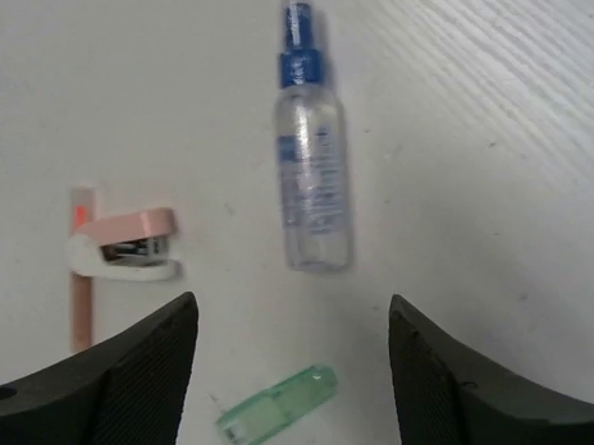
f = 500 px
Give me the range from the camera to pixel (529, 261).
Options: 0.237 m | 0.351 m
0.237 m
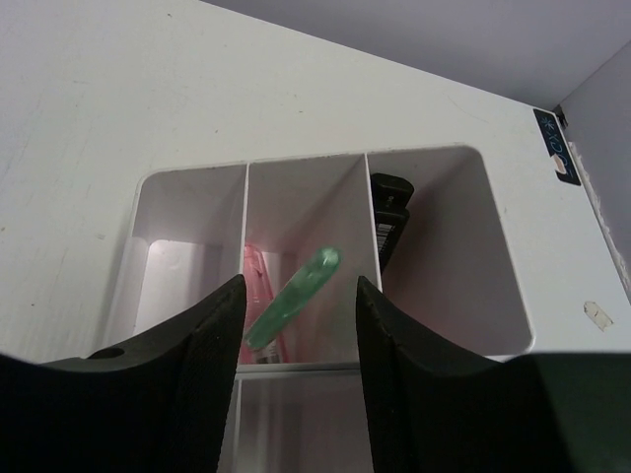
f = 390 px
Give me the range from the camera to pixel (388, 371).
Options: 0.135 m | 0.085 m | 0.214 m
0.085 m
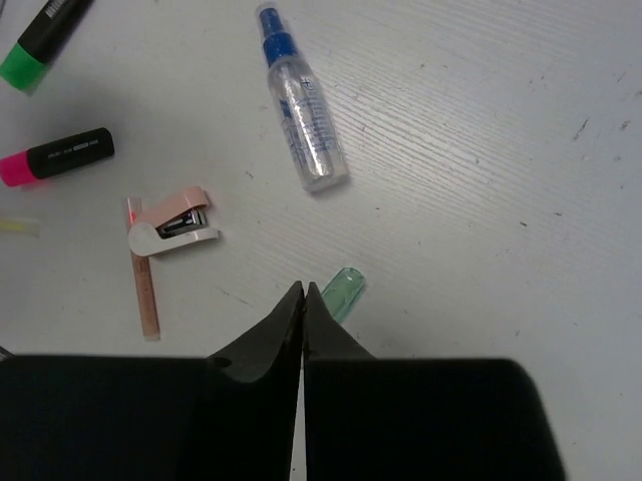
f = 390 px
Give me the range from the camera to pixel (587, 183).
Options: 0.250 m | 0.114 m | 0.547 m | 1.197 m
0.250 m
